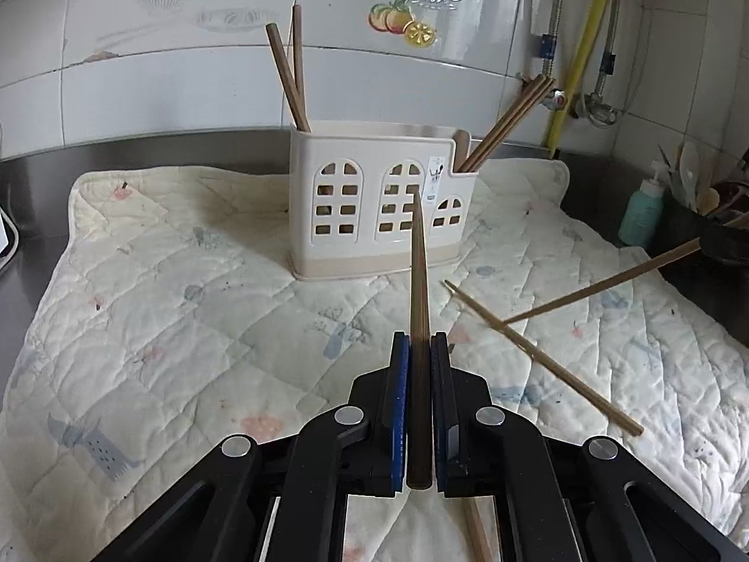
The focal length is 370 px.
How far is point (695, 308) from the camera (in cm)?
40.9
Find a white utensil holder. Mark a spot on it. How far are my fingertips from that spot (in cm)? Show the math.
Where the fingertips would meet: at (421, 346), depth: about 13.1 cm
White utensil holder: at (357, 175), depth: about 31.5 cm
Ahead = object depth - fingertip depth = 31.5 - 13.1 = 18.4 cm
Right of the fingertips: about -5.7 cm
Down from the fingertips: about -10.1 cm
Total distance = sqrt(ahead^2 + right^2 + down^2) = sqrt(18.4^2 + (-5.7)^2 + (-10.1)^2) = 21.7 cm
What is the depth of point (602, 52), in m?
0.535
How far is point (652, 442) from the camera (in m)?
0.216
